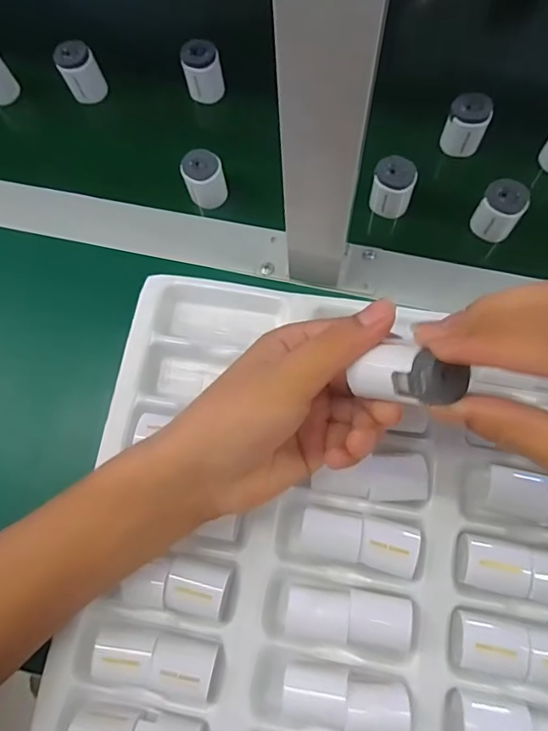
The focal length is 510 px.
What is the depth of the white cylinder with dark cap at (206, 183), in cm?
39.9
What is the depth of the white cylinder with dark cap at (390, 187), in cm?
38.4
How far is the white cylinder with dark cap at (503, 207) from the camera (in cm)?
37.2
